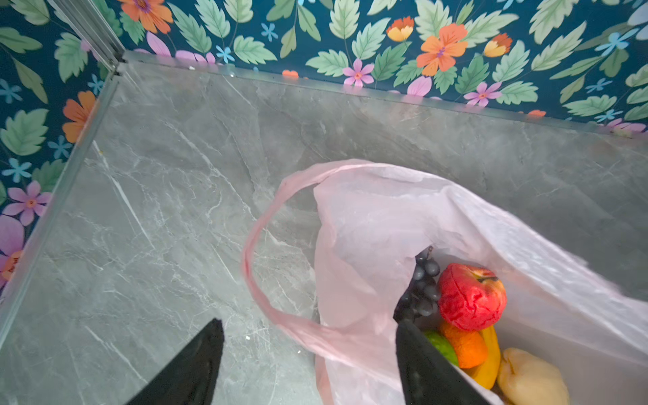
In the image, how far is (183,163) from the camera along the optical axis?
365 millimetres

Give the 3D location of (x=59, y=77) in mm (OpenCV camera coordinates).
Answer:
(-421, -200, 378)

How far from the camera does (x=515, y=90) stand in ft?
1.389

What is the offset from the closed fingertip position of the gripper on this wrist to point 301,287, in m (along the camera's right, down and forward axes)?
(-0.013, 0.059, 0.228)

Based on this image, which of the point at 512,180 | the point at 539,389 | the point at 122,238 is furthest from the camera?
the point at 512,180

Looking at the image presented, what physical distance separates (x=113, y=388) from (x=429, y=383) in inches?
14.92

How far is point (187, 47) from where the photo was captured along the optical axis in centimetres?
42.4

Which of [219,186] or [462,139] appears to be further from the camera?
[462,139]

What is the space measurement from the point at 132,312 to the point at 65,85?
38.5 centimetres

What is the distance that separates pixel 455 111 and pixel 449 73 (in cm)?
6.4

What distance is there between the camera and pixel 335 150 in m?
0.390

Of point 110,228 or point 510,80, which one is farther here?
point 510,80

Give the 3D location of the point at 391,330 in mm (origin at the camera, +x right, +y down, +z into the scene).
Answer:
(75, 109, 210)

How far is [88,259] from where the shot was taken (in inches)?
12.37

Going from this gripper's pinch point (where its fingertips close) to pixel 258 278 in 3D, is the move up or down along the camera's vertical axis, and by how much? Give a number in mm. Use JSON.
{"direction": "down", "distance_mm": 47}

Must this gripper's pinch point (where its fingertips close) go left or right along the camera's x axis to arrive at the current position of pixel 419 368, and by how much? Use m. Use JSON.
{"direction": "right", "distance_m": 0.037}

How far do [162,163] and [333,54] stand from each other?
339mm

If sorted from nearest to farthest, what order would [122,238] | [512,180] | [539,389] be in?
1. [539,389]
2. [122,238]
3. [512,180]

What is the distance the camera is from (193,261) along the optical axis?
32.2 centimetres

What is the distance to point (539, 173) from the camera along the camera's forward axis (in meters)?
0.404

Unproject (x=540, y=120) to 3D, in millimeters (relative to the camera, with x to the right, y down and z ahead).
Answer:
(457, -157, 450)

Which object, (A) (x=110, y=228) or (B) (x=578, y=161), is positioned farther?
(B) (x=578, y=161)

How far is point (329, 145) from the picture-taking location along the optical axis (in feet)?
1.284

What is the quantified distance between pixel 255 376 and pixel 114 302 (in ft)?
0.684

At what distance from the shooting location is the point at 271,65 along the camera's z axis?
17.21 inches

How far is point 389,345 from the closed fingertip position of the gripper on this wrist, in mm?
141

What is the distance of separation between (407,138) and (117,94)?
515 millimetres
